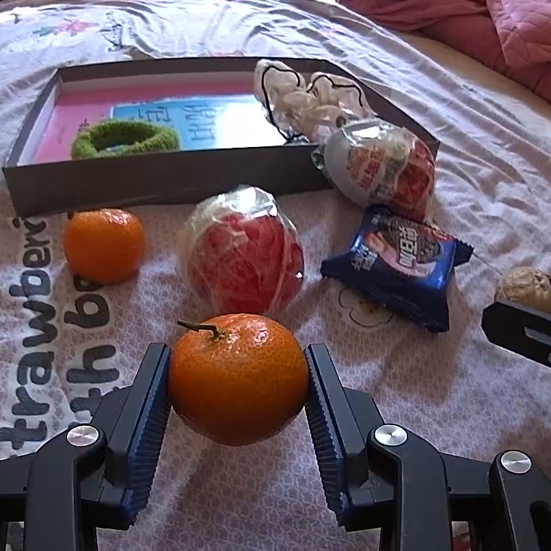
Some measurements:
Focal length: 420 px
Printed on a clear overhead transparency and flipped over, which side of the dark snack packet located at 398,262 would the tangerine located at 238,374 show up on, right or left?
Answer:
Right.
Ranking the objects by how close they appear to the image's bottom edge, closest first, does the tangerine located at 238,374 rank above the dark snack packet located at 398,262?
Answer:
Yes.
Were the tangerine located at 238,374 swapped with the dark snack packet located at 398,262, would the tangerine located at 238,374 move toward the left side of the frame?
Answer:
No.
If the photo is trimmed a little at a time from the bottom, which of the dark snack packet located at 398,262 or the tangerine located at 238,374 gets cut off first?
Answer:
The tangerine.
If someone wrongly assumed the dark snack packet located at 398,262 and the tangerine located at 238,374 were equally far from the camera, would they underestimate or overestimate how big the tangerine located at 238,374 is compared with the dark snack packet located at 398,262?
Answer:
Overestimate.
